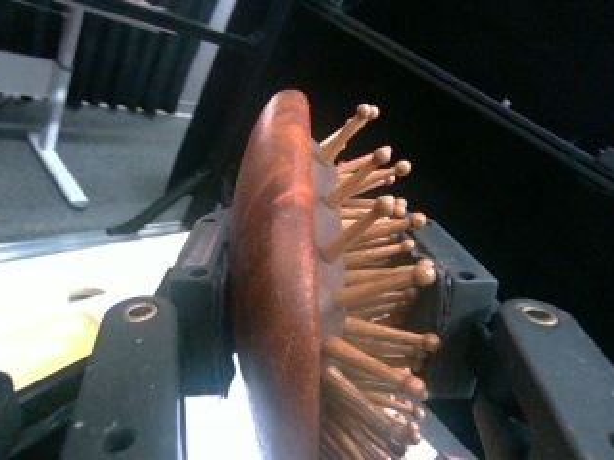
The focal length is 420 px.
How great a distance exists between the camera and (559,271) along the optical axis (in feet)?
3.35

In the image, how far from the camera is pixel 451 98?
3.606ft

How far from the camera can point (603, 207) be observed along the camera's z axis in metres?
0.95

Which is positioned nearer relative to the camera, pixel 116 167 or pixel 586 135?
pixel 586 135

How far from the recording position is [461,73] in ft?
3.55

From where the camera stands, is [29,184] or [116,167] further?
[116,167]

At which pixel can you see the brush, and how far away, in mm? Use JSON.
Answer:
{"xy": [281, 288], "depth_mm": 70}

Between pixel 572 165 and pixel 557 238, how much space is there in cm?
16.9

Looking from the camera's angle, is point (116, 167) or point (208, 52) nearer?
point (116, 167)

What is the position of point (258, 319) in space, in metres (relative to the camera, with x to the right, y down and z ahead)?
(-0.009, 0.016, 0.073)

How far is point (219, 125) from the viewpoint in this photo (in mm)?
1466

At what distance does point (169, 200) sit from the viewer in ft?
4.95

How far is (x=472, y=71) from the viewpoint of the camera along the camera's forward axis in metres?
1.07

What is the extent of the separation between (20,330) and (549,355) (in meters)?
0.46

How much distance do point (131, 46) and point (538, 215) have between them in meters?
1.94

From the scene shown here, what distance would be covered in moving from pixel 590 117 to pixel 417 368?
3.562 feet

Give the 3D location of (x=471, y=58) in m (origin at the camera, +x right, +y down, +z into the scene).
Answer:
(0.405, -0.427, 1.066)

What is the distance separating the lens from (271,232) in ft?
0.24
